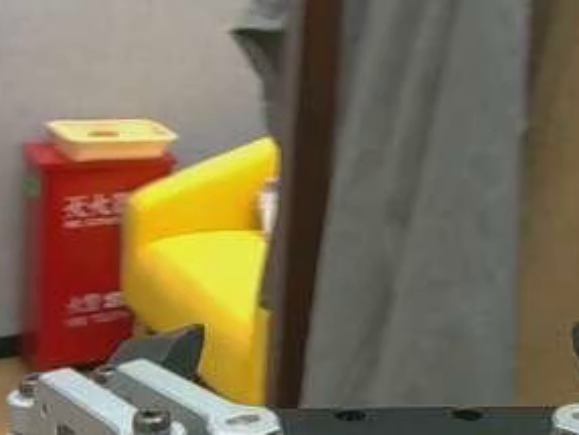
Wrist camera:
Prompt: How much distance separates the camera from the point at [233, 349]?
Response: 146.7 cm

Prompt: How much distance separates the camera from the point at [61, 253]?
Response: 191.5 cm

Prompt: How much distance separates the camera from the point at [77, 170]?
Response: 188.0 cm

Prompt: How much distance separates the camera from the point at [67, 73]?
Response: 203.0 cm

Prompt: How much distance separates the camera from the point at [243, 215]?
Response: 197.6 cm

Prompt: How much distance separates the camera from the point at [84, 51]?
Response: 203.4 cm

